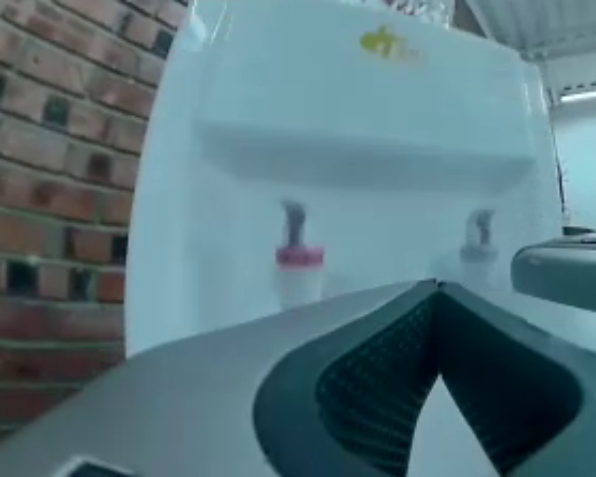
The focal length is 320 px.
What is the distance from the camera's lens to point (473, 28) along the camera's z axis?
6.183 feet

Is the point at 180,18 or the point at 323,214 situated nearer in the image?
the point at 323,214

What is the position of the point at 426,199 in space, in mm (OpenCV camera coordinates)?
(91, -24, 225)

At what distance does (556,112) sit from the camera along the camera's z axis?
10.108 feet

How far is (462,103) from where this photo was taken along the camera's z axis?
0.193 metres

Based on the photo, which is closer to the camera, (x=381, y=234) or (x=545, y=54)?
(x=381, y=234)

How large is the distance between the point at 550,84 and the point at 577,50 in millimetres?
760

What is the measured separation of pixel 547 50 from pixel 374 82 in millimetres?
3829

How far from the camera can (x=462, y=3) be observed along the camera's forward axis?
1.711 metres

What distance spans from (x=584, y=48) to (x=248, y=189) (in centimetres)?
400.9

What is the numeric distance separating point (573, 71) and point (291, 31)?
4500 mm

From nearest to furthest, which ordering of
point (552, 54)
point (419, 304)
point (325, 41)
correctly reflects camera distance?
1. point (419, 304)
2. point (325, 41)
3. point (552, 54)

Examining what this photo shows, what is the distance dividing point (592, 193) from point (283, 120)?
459.5 centimetres

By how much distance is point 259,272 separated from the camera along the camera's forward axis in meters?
0.224

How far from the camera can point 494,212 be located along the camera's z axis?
0.726ft

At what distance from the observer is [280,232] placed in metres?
0.224

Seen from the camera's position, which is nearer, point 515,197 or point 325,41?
point 325,41

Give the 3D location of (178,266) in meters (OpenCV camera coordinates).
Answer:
(-0.069, 0.018, 0.207)

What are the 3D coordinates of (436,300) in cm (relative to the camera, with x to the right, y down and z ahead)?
(4.2, 2.2, 10.3)

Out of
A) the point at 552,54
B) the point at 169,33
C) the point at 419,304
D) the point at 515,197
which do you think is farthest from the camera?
the point at 552,54

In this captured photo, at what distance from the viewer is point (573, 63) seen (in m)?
2.458

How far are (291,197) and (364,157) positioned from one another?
5.4cm

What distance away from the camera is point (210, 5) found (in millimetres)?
187
